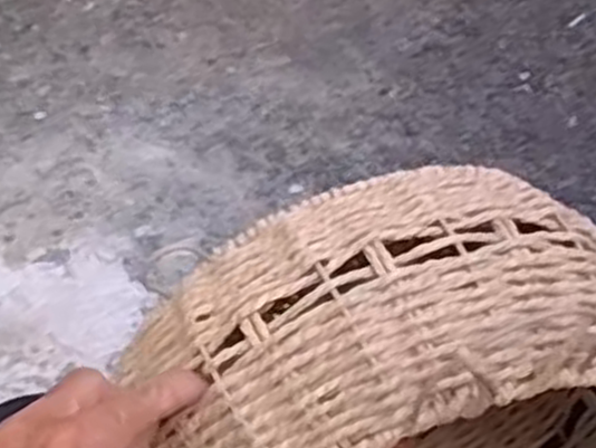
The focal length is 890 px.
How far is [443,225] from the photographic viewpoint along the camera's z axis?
39.4 cm

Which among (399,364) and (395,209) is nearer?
(399,364)

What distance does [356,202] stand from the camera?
1.357 feet

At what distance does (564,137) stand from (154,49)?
26.85 inches

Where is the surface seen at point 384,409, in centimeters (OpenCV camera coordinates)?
(3.4, 7.4, 35.6)

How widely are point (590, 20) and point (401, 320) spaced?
4.600 ft

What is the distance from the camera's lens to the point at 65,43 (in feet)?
5.036

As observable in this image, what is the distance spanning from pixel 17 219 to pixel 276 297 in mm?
975

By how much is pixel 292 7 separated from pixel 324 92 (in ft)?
0.727

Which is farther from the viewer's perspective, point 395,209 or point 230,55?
point 230,55

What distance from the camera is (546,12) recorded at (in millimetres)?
1659

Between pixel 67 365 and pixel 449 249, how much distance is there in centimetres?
79.2

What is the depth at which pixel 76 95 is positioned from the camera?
4.743 feet

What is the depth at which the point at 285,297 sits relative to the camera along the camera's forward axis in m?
0.376

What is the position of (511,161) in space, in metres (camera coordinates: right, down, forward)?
(0.313, -0.090, 1.365)

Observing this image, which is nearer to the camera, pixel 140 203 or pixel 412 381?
pixel 412 381

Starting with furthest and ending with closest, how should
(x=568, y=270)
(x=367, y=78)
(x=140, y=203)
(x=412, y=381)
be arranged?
(x=367, y=78) > (x=140, y=203) > (x=568, y=270) > (x=412, y=381)

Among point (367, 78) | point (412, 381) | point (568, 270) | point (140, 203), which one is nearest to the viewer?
point (412, 381)

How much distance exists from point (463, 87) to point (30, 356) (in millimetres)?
824

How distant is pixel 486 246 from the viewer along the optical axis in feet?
1.280

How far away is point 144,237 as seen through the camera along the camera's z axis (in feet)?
4.098

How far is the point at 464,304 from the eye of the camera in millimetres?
373

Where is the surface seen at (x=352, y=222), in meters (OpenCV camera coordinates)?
(0.024, 0.000, 0.399)
